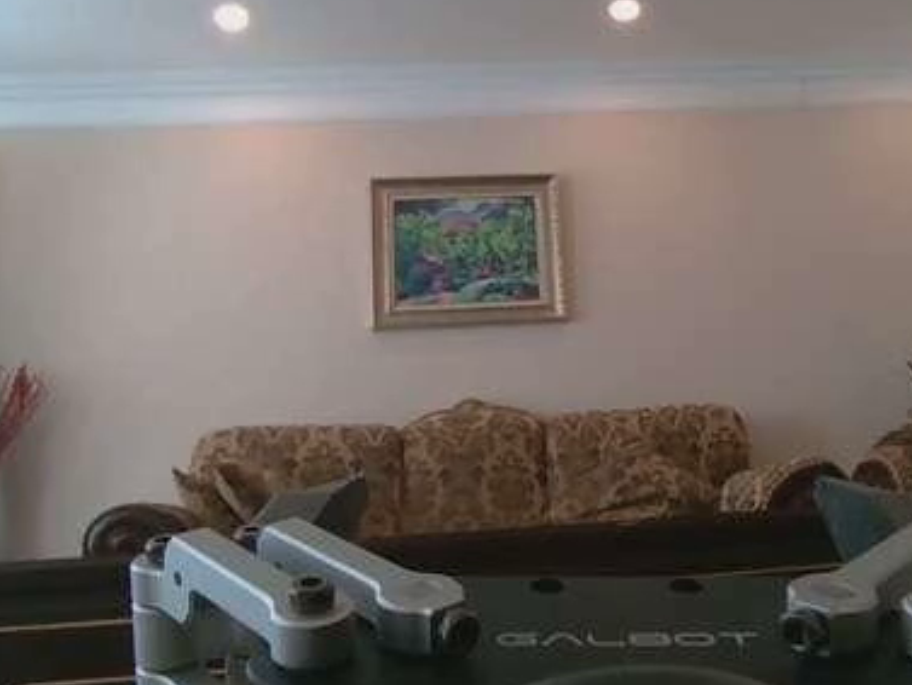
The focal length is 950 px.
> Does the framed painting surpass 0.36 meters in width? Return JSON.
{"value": true}
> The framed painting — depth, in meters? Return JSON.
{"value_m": 3.74}
